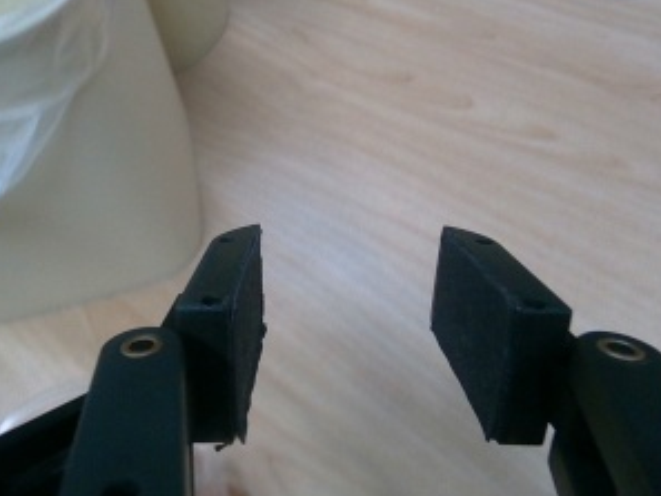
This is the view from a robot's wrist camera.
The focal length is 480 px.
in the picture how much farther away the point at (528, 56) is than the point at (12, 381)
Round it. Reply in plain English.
Around 9 centimetres, I think.
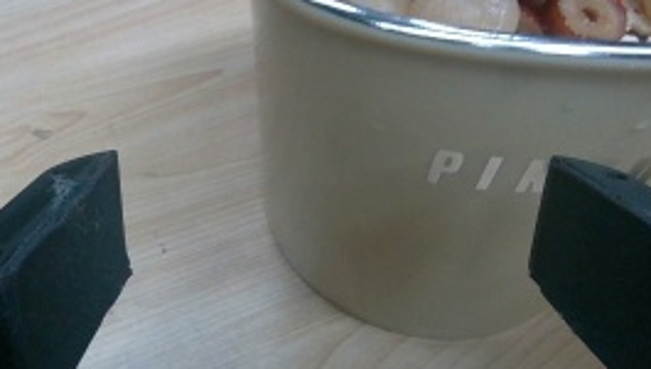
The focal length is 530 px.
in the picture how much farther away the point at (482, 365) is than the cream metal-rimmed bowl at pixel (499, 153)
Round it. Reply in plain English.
Around 8 centimetres, I think.
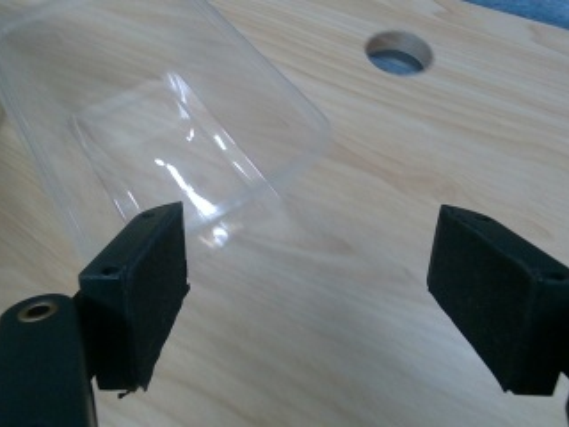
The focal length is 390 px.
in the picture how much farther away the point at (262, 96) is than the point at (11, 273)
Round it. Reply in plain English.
Around 7 centimetres, I think.
